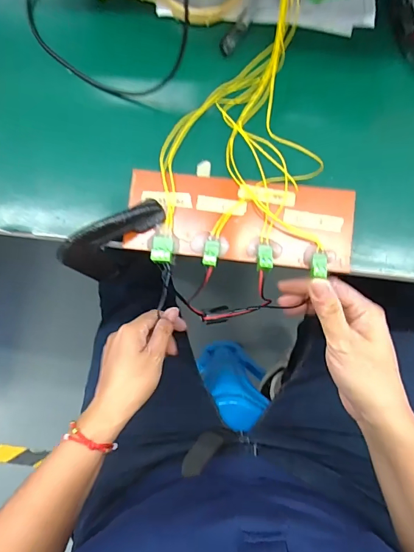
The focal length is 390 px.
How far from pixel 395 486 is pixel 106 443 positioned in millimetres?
263

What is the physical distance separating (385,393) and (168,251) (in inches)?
8.33

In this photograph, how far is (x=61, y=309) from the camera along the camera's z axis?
1020 millimetres

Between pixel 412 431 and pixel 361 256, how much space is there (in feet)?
0.487

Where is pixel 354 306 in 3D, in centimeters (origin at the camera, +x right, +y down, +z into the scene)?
(12.9, 2.6, 34.0)

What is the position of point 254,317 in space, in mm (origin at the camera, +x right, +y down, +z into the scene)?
(133, 116, 1081)

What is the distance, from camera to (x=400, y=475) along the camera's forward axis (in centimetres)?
32.4

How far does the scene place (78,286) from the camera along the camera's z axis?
1.001 metres

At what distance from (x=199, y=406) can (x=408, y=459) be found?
0.291 m

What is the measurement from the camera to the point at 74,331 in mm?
1002

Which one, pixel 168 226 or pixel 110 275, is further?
pixel 110 275

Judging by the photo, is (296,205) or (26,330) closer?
(296,205)

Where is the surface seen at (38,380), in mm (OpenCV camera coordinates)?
(-446, 277, 1030)

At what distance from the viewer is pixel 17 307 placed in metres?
1.061

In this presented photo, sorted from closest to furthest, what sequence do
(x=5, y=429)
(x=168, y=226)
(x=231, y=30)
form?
(x=168, y=226) < (x=231, y=30) < (x=5, y=429)

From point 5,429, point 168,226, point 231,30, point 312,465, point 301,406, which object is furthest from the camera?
point 5,429

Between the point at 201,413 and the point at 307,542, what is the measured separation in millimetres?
316

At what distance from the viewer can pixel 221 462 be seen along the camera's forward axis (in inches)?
15.56

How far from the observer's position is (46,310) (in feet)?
3.399

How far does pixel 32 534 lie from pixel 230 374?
472 millimetres

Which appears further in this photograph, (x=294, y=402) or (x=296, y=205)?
(x=294, y=402)

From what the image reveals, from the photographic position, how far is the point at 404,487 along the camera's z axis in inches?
12.70

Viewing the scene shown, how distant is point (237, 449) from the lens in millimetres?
422
